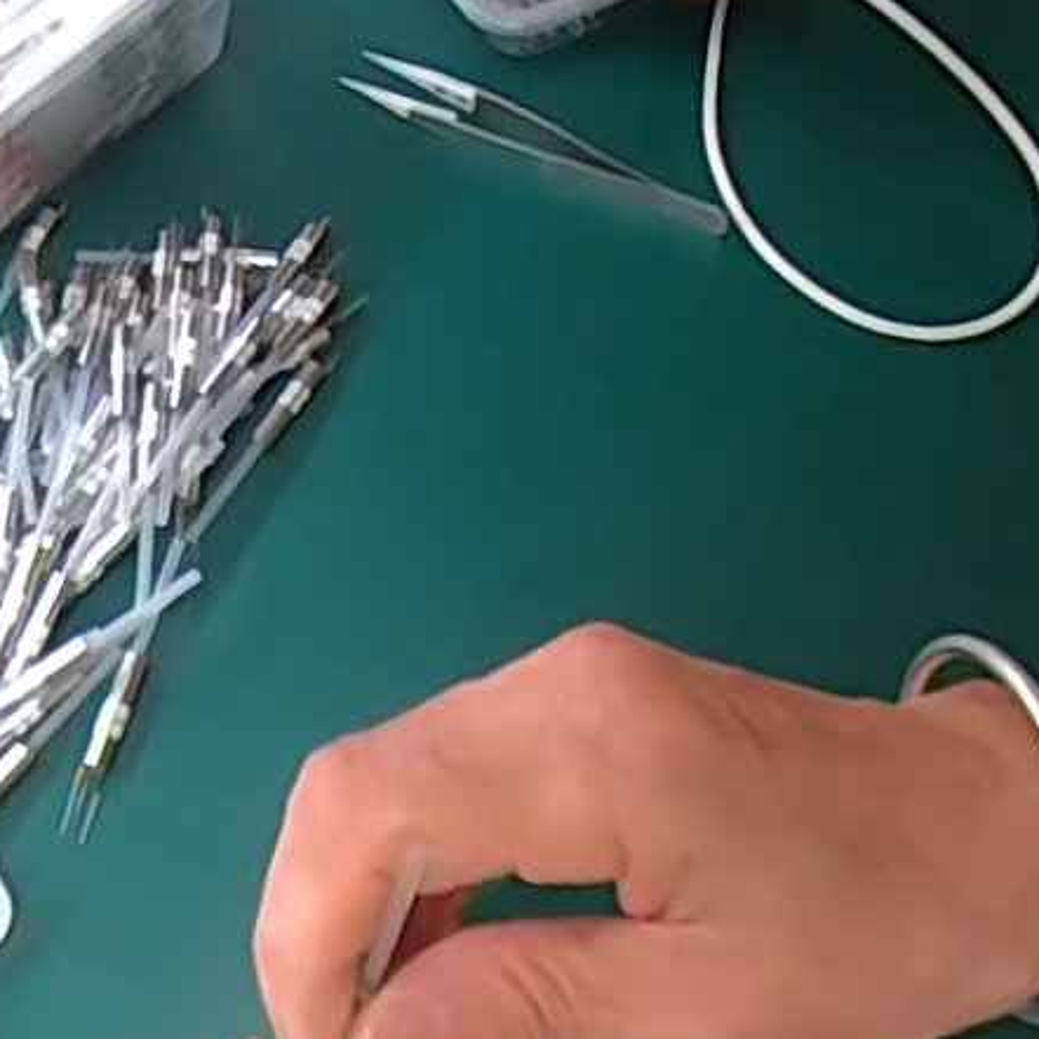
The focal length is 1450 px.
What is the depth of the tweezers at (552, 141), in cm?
43.9
